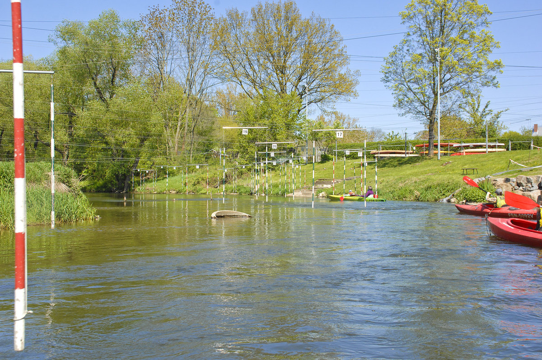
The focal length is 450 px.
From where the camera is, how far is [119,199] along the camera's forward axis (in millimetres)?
38531

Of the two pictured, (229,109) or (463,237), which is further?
(229,109)

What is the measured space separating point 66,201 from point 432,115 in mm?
33095

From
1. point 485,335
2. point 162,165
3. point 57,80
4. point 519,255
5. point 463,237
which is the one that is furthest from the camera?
point 162,165

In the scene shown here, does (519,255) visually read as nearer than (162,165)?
Yes

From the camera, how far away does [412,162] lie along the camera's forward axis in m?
41.0

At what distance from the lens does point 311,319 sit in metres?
6.15

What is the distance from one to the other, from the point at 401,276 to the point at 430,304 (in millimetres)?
1898

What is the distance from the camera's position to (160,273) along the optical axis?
9.02 metres

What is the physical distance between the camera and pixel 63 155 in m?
45.4

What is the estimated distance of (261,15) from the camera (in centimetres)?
4872

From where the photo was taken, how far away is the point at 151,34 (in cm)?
5109

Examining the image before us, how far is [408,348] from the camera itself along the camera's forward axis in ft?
16.9

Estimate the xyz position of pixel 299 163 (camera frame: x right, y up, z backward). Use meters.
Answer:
(3.05, 1.78, -47.59)

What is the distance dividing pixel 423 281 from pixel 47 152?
140 ft

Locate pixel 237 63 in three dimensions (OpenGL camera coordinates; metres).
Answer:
(-3.83, 13.28, -51.00)

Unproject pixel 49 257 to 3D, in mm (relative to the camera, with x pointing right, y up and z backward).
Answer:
(-5277, -1847, -10641)

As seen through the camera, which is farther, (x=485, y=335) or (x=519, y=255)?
(x=519, y=255)

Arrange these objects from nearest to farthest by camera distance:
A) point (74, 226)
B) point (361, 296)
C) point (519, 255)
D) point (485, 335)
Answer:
point (485, 335) < point (361, 296) < point (519, 255) < point (74, 226)

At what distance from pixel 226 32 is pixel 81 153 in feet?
67.2

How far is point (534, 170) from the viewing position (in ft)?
86.6

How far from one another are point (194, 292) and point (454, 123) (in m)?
57.8

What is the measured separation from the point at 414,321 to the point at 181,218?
16472 millimetres
